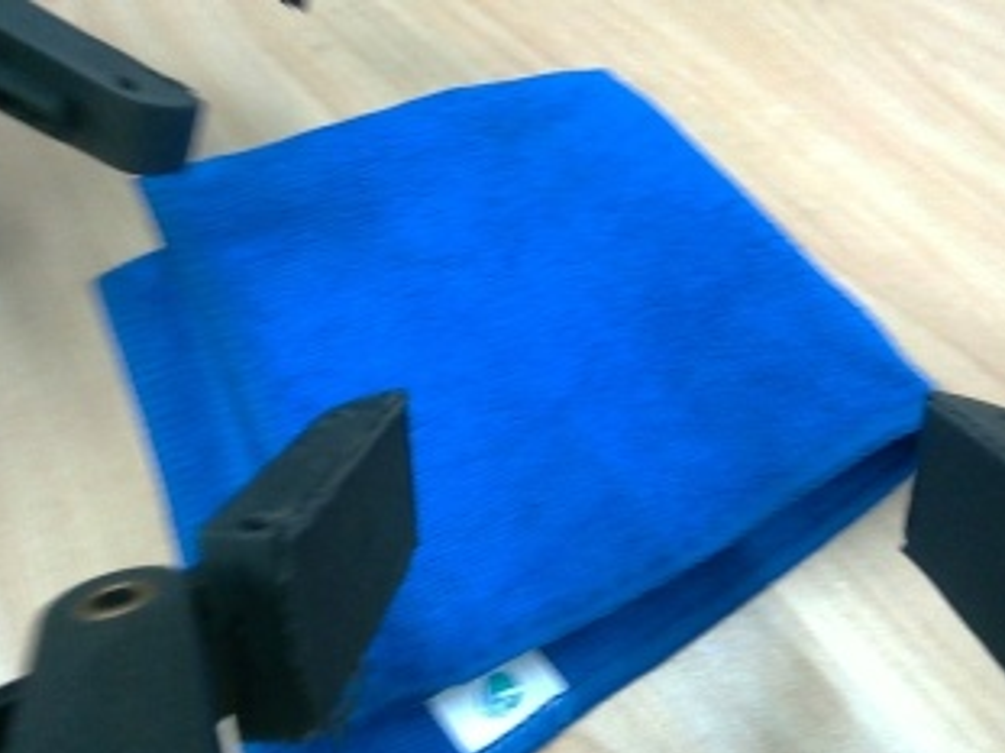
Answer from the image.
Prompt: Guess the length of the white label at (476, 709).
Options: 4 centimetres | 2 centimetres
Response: 2 centimetres

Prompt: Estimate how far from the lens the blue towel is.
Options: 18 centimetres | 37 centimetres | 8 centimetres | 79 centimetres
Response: 18 centimetres

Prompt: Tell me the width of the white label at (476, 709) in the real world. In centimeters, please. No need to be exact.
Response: 1 centimetre.

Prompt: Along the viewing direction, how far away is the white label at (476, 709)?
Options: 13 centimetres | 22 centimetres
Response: 13 centimetres

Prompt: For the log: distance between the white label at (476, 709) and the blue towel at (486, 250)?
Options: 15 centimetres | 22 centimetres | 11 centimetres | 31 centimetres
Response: 11 centimetres

